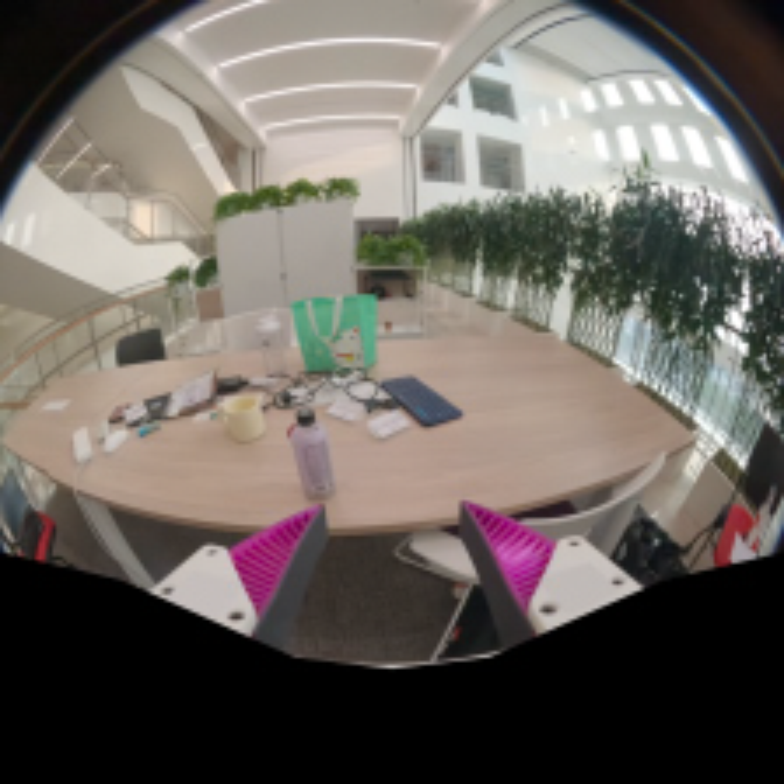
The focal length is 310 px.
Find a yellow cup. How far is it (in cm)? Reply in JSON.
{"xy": [243, 418], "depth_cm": 67.0}
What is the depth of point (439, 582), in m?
1.162
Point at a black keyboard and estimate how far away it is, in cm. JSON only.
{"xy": [418, 397], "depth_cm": 88.1}
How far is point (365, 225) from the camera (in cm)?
640.8
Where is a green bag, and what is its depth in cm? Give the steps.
Position in the image: (334, 334)
Edge pixels: (333, 300), (339, 367)
Size in the image = sqrt((339 - 333)**2 + (367 - 300)**2) = 67 px
Real size ~ 22.7 cm
Distance = focal length * real size / size in the image = 310 * 22.7 / 67 = 105.0 cm
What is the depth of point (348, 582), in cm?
117.3
